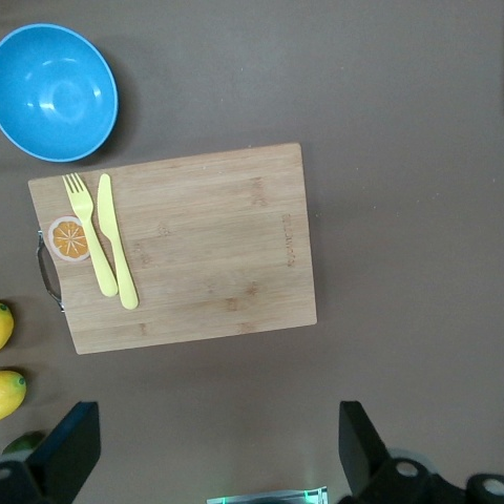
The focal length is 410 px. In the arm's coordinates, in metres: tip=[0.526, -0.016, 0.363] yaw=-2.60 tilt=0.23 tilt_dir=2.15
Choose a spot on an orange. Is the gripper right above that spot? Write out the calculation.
Orange: at (68, 244)
Where the gripper would land: (234, 217)
Error right in the picture ≈ -0.205 m
Error up in the picture ≈ -0.026 m
Picture right, in the arm's axes = (cos(yaw), sin(yaw)) = (cos(-2.60), sin(-2.60)) = (-0.857, -0.516)
Picture up, in the arm's axes = (-sin(yaw), cos(yaw)) = (0.516, -0.857)
Move = error right × picture right + error up × picture up = -0.205 × (-0.857, -0.516) + (-0.026) × (0.516, -0.857) = (0.162, 0.128) m
New position = tip + move = (0.526, -0.016) + (0.162, 0.128) = (0.688, 0.112) m
Length of the move = √(0.162² + 0.128²) = 0.206 m
Lined up (within 0.02 m)? 0.206 ≥ 0.02, so no
